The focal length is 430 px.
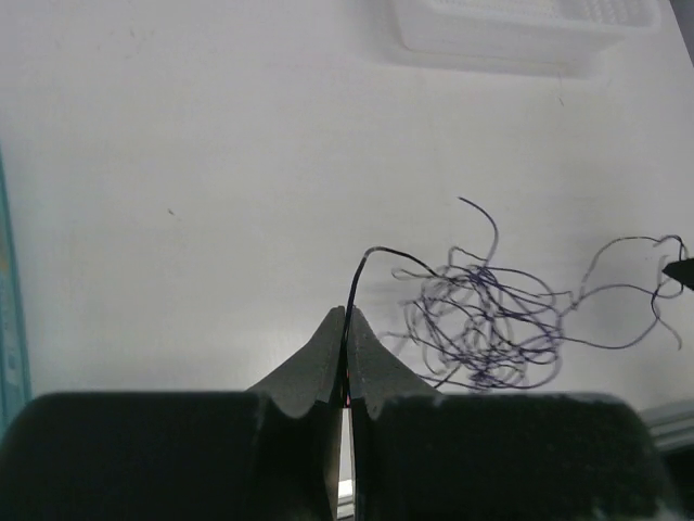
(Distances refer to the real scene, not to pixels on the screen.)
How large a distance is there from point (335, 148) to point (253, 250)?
15.4cm

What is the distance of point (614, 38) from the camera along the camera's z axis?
508 mm

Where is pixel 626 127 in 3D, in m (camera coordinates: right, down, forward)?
(0.434, -0.216, 0.607)

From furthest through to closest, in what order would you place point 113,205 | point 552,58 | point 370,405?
1. point 552,58
2. point 113,205
3. point 370,405

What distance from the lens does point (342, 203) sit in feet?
1.529

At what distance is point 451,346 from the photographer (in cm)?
45.4

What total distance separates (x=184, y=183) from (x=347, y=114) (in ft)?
0.670

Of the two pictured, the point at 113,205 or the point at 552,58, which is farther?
the point at 552,58

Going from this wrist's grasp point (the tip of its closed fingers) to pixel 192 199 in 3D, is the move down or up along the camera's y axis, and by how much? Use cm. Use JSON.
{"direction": "up", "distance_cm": 9.2}

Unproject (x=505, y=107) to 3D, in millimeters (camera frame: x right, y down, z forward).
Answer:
(231, -222, 557)

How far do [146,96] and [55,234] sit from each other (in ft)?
0.562

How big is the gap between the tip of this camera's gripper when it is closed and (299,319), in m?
0.279

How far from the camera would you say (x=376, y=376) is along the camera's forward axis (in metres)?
0.085

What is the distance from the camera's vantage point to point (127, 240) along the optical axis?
1.335ft

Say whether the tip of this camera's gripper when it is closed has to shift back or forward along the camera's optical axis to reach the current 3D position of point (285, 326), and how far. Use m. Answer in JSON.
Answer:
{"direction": "forward", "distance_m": 0.271}

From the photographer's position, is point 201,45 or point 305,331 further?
point 201,45

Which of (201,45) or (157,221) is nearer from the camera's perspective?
(157,221)

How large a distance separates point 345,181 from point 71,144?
0.277 m

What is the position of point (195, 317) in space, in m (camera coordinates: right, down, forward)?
(-0.133, 0.042, 0.405)

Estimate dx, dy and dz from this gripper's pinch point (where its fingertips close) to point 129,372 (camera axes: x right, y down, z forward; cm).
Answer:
(-18.3, 7.3, 23.3)

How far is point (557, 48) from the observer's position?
0.530 m

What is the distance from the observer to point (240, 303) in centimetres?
41.6

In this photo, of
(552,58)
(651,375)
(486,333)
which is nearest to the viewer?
(486,333)

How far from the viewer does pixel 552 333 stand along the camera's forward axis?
0.487 metres

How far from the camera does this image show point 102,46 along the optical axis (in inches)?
17.65

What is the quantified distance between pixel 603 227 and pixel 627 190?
0.083 m

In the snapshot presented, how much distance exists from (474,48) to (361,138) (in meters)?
0.186
